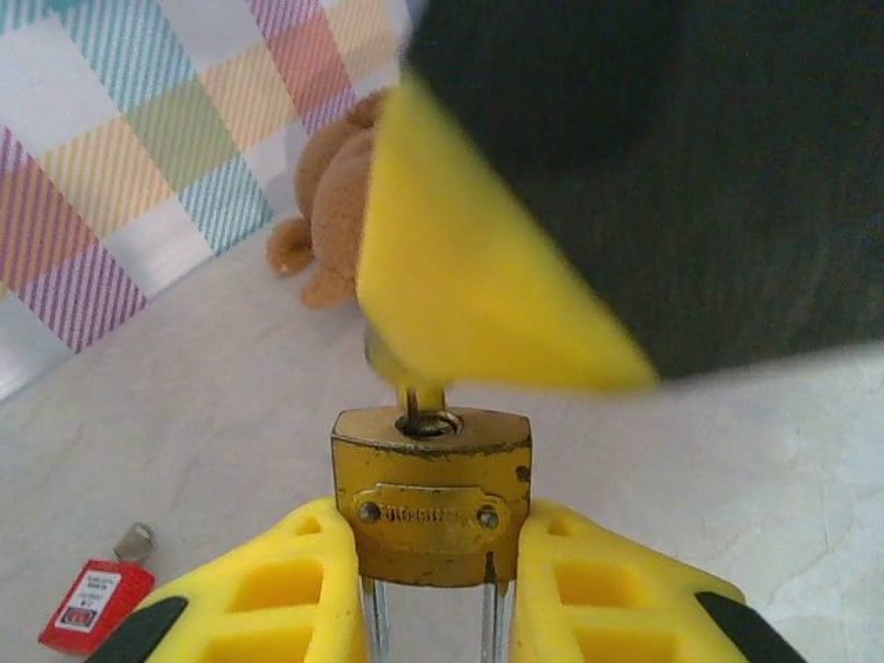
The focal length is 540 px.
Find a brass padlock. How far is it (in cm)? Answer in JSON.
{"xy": [434, 496], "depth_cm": 7.8}
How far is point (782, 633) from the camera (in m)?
0.220
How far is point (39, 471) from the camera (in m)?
0.423
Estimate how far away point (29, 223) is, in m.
0.491
